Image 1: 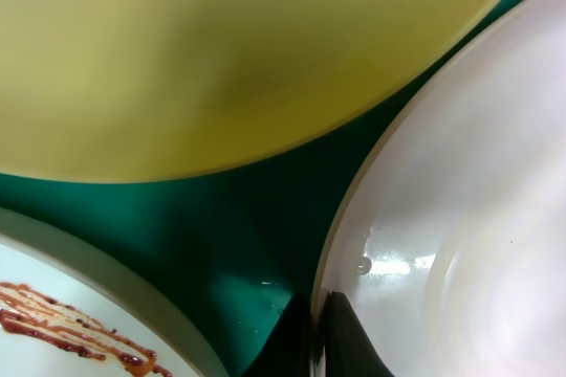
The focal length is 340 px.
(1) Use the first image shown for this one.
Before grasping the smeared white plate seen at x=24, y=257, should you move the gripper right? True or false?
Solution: false
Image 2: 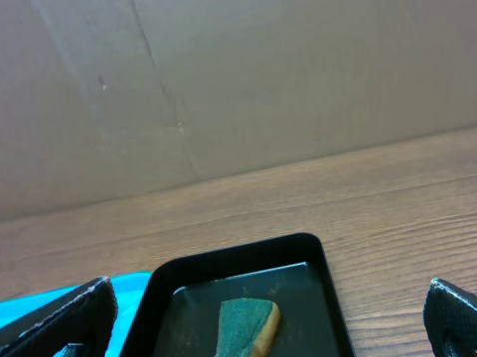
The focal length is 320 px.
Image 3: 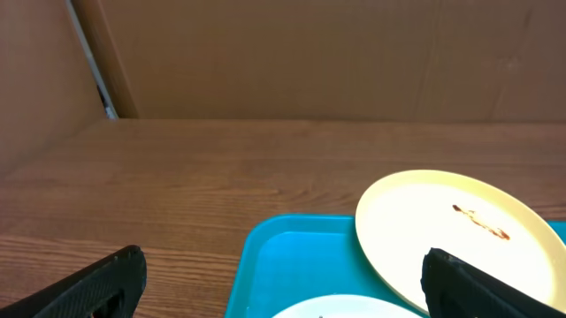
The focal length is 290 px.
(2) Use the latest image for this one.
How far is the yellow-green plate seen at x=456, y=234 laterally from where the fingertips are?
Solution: right 0.179 metres
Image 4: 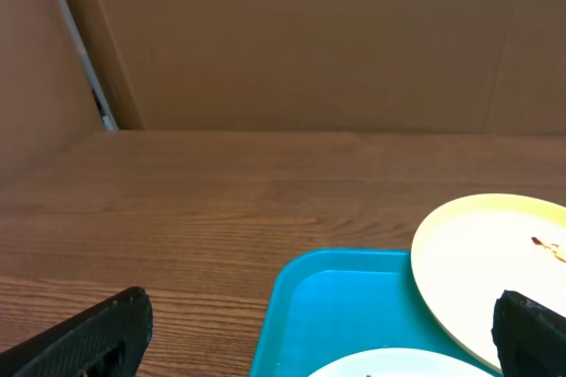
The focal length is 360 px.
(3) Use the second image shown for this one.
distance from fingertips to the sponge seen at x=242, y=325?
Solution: around 0.207 metres
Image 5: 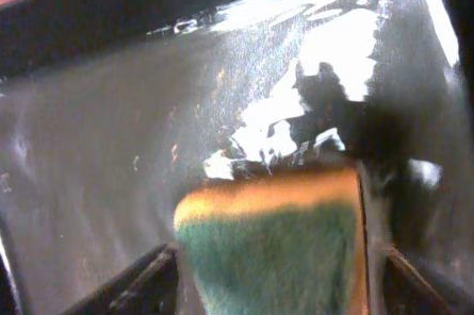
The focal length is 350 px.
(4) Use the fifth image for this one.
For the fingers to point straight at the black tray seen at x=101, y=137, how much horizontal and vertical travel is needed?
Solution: left 0.063 metres, up 0.020 metres
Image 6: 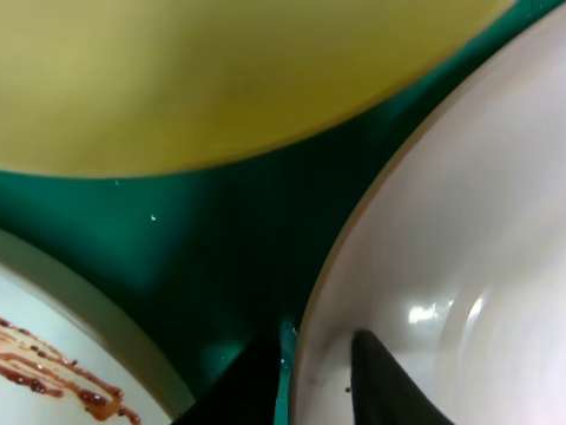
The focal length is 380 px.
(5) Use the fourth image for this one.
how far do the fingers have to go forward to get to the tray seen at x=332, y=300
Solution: around 0.148 metres
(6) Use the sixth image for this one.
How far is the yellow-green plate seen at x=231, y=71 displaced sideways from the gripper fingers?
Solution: left 0.016 metres
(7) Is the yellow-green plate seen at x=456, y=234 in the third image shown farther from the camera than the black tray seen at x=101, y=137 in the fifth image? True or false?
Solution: true
